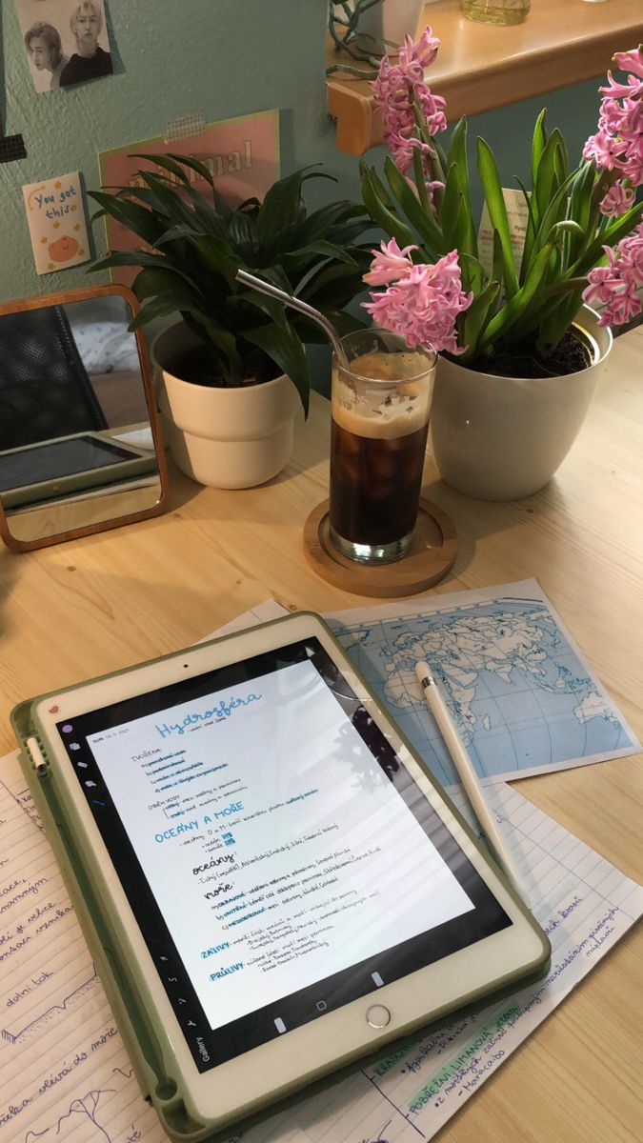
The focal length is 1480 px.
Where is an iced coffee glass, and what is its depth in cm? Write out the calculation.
Location: (376, 444)
Opposite edges: (370, 562), (383, 330)
Size in the image = √((383 − 370)² + (562 − 330)²) = 232 px
True size ≈ 15.7 cm
Distance = focal length × true size ÷ size in the image = 1480 × 15.7 ÷ 232 = 100.2 cm
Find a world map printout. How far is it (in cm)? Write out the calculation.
Location: (488, 680)
Opposite edges: (328, 613), (638, 747)
Size in the image = √((638 − 328)² + (747 − 613)²) = 338 px
True size ≈ 22.0 cm
Distance = focal length × true size ÷ size in the image = 1480 × 22.0 ÷ 338 = 96.3 cm
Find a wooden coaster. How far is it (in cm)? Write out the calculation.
Location: (385, 575)
Opposite edges: (307, 559), (454, 553)
Size in the image = √((454 − 307)² + (559 − 553)²) = 147 px
True size ≈ 10.3 cm
Distance = focal length × true size ÷ size in the image = 1480 × 10.3 ÷ 147 = 103.7 cm
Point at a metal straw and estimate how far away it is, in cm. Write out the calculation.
Location: (300, 308)
Opposite edges: (237, 270), (348, 364)
Size in the image = √((348 − 237)² + (364 − 270)²) = 145 px
True size ≈ 9.2 cm
Distance = focal length × true size ÷ size in the image = 1480 × 9.2 ÷ 145 = 93.9 cm
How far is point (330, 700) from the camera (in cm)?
90.6
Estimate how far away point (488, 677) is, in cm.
96.1
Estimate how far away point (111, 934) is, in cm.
81.0
